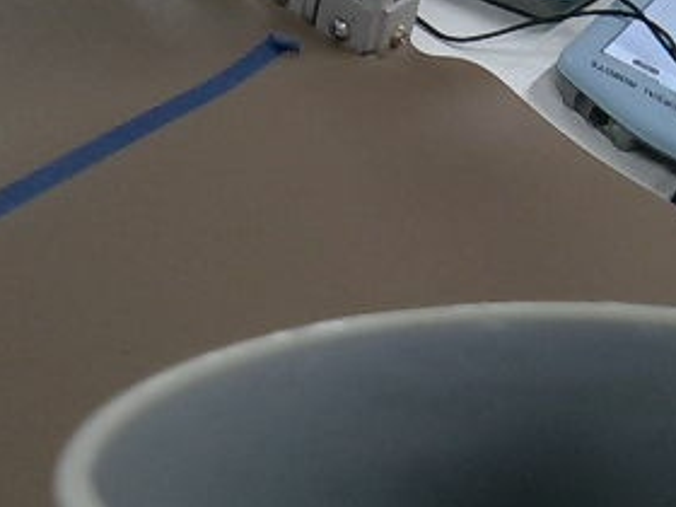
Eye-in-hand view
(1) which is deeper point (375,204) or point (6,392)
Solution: point (375,204)
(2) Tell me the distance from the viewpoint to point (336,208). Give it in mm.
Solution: 410
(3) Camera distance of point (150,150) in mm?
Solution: 415
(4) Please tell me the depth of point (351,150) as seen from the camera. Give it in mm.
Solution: 437
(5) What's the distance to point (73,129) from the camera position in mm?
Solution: 417
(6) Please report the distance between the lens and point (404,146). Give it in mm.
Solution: 446
